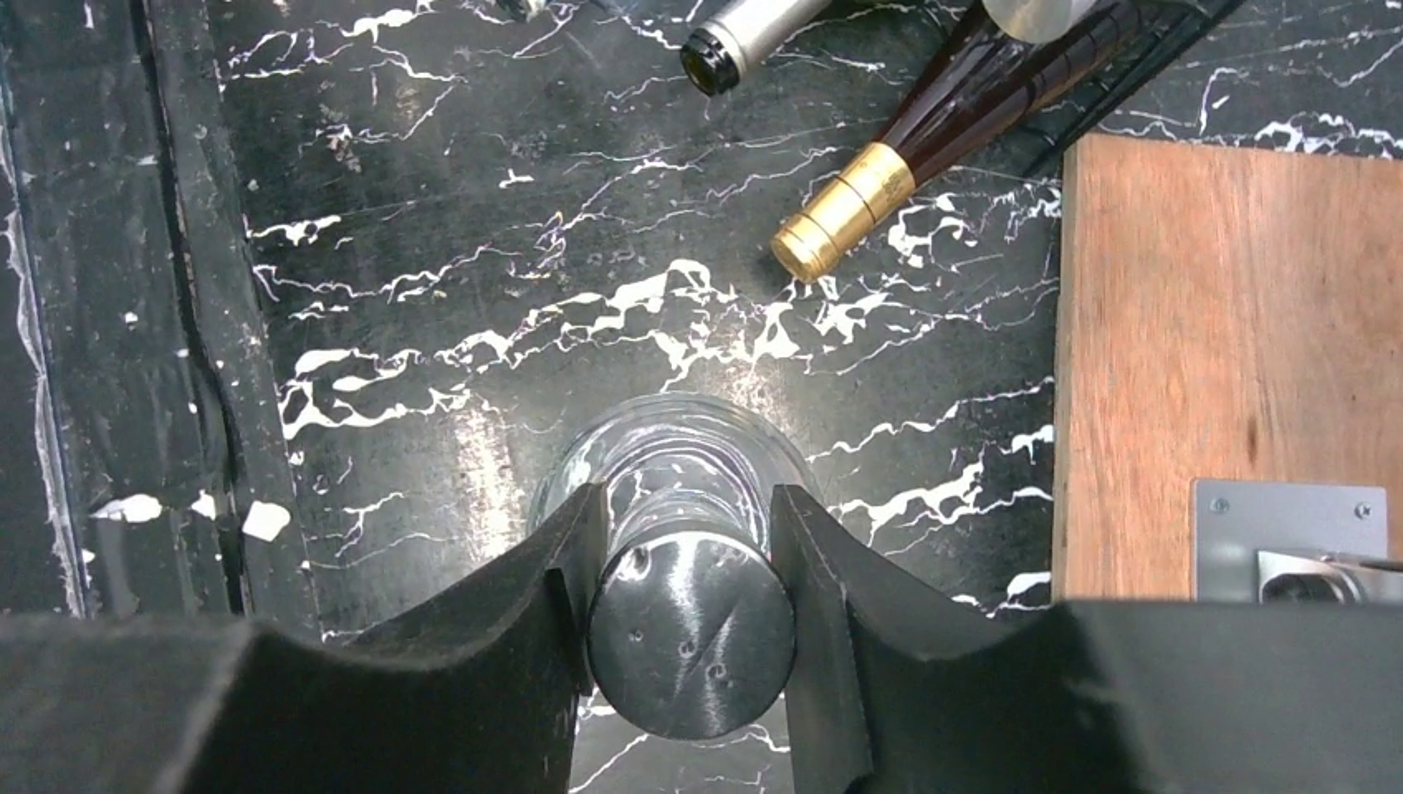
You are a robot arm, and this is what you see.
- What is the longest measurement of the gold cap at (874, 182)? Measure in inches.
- Approximately 2.7 inches.
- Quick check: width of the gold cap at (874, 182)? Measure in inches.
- I'd estimate 1.0 inches.
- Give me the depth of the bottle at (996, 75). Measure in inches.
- That's 12.2 inches.
